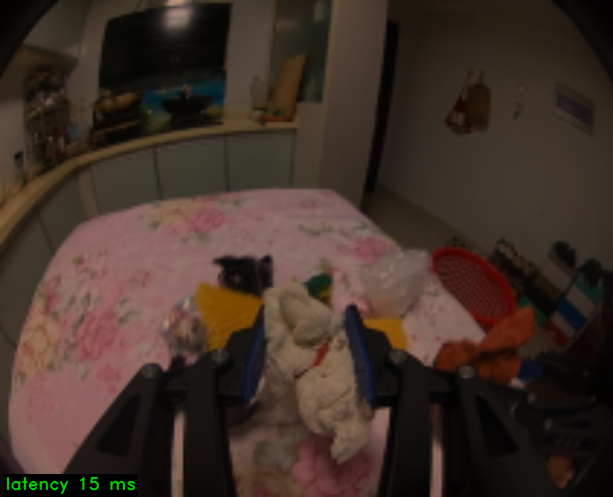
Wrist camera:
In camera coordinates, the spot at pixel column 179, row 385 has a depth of 6.5 cm.
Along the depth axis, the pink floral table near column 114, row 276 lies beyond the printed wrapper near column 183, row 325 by 6.9 cm.
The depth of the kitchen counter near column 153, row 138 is 83.5 cm.
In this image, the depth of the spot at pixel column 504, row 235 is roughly 142.5 cm.
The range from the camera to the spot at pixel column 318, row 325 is 9.9 cm.
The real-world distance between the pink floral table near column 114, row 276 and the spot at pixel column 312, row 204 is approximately 40.0 cm.
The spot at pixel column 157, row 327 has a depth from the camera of 21.8 cm.
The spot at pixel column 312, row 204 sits 49.5 cm from the camera.
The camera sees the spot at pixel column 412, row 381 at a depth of 6.2 cm.
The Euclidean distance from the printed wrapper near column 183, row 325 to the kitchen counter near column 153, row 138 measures 106.8 cm.
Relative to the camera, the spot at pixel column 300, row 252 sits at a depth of 35.5 cm.
